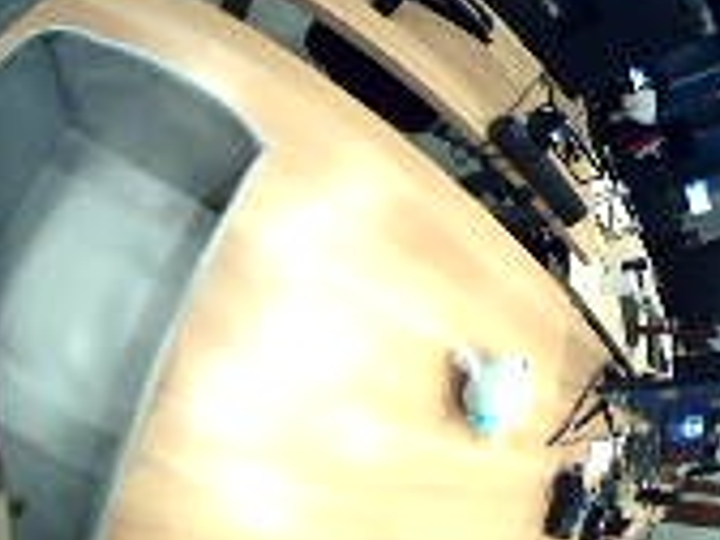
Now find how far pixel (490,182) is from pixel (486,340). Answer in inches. 29.7 inches
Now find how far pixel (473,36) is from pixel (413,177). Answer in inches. 16.5 inches
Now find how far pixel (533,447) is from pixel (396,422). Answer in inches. 15.6 inches
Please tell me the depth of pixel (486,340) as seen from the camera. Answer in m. 0.535 metres
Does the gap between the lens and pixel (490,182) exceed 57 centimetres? yes
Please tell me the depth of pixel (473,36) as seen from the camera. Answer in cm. 59.6 centimetres
